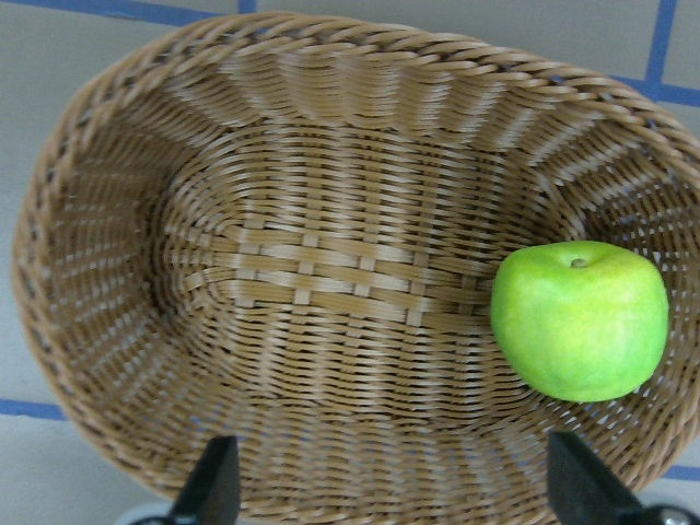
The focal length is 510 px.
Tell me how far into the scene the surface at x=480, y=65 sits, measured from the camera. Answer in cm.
It's roughly 23 centimeters from the lens.
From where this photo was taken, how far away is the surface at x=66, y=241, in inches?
9 inches, roughly.
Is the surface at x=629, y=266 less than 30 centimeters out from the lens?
yes
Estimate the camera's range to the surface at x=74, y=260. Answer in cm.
I'd estimate 25 centimeters.
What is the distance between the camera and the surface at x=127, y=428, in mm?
It's 251 millimeters away.
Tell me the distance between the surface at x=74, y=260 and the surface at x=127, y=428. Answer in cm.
About 9 centimeters, straight-line.
